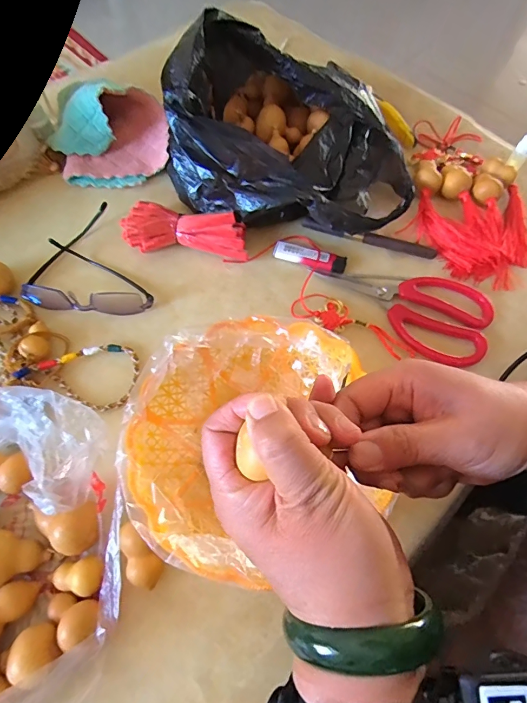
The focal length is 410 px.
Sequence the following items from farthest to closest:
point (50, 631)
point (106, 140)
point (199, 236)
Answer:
1. point (106, 140)
2. point (199, 236)
3. point (50, 631)

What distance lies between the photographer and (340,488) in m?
0.178

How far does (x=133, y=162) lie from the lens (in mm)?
509

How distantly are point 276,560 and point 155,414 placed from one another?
0.617 ft

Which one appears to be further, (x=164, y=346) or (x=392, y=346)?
(x=392, y=346)

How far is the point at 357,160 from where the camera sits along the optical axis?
0.473 metres

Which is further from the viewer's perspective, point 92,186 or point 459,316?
point 92,186

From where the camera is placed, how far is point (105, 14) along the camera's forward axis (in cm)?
174.7

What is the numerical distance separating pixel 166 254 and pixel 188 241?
0.104ft

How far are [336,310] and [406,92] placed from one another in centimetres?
42.5

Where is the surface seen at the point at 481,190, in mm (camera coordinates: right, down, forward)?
(263, -194, 490)

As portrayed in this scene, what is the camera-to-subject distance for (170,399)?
0.351m

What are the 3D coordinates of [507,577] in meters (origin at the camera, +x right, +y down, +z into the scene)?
(0.306, 0.282, 0.509)

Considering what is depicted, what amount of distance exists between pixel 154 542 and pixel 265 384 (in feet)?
0.534

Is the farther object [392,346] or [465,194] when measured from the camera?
[465,194]

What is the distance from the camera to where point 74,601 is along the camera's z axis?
29.6 centimetres

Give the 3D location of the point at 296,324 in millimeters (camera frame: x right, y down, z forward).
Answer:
(29, -23, 355)

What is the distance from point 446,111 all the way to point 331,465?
620mm

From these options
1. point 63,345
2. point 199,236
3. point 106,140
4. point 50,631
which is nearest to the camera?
point 50,631

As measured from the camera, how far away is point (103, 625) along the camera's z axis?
272mm

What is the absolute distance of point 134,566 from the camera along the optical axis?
0.299 meters

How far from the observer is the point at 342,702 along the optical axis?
163 mm

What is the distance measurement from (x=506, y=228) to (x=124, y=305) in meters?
0.444
